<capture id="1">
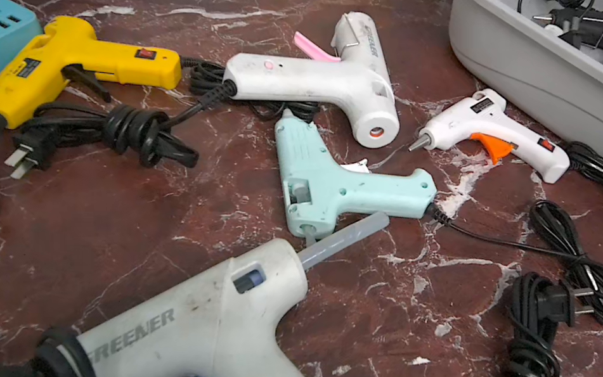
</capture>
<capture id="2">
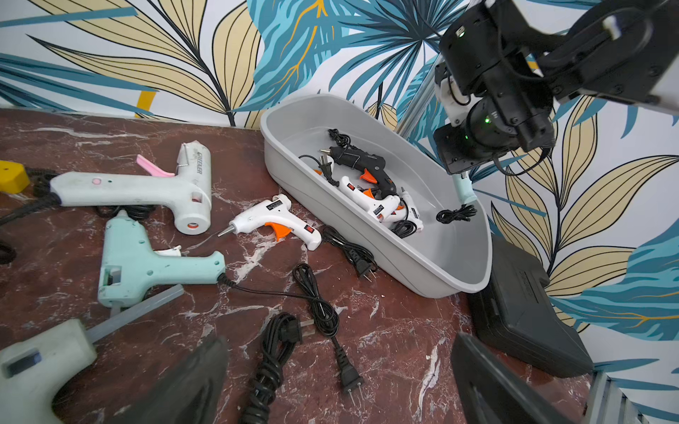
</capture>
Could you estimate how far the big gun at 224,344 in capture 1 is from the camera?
0.233 meters

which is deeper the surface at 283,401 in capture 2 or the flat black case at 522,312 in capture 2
The flat black case at 522,312 in capture 2

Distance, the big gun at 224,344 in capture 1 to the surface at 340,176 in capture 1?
0.135 meters

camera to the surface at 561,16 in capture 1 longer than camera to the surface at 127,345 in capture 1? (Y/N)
Y

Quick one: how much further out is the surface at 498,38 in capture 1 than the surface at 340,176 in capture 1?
0.063 meters

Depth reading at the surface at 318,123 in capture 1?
0.380 meters

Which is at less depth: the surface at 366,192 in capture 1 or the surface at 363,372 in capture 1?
The surface at 363,372 in capture 1

